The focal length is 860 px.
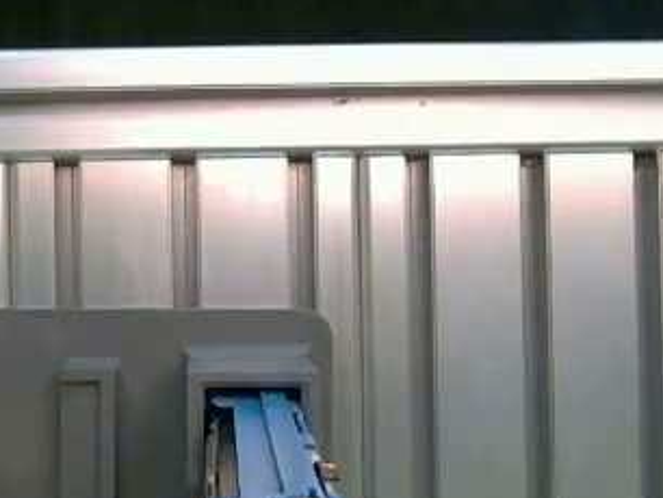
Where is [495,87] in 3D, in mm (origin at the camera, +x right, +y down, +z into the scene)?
(55, -55, 300)

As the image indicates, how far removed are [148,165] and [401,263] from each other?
9.2 cm

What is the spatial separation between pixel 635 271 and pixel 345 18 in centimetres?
87.3

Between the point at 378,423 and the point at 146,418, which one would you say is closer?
the point at 146,418

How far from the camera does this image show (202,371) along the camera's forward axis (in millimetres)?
250

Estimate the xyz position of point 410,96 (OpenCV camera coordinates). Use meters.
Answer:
(0.026, -0.052, 0.296)

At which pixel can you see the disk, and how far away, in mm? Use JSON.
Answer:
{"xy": [267, 490], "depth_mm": 162}

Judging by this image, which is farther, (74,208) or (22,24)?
(22,24)

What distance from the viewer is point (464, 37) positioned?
3.759 feet

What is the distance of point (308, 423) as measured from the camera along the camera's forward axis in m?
0.250

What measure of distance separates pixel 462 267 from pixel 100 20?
2.968 ft

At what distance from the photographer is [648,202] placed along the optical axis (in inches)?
12.21

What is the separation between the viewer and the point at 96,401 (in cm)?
26.7

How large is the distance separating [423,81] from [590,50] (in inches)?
2.32

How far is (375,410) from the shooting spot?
29.5 cm

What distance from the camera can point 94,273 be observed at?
281 millimetres

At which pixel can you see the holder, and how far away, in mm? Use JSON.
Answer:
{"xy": [11, 351], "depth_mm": 269}

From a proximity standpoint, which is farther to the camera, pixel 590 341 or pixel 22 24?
pixel 22 24

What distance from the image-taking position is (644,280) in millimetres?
309
